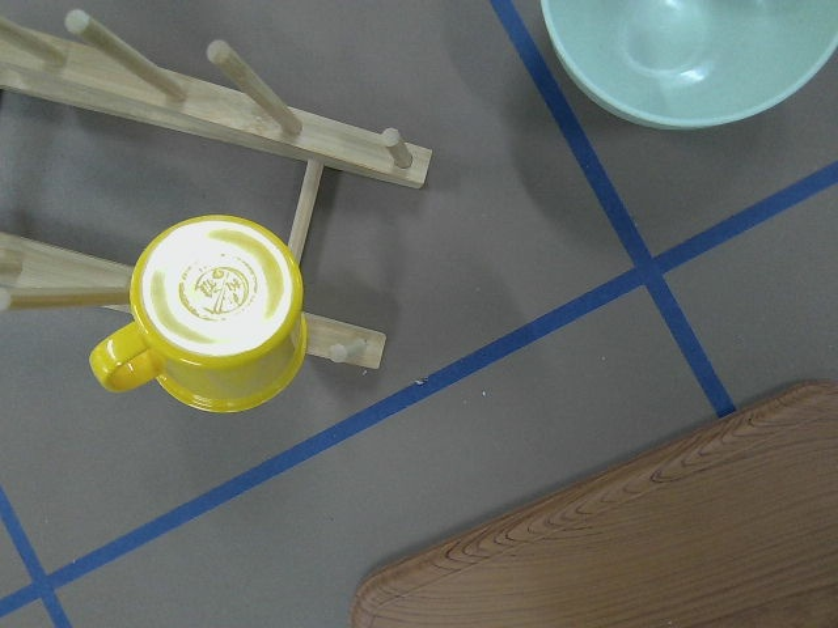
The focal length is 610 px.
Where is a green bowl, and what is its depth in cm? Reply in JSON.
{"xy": [668, 64], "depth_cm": 31.0}
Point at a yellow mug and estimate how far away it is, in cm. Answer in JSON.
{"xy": [216, 332], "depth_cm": 23.7}
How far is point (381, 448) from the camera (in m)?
0.343
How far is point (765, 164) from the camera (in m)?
0.314
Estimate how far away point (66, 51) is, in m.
0.289
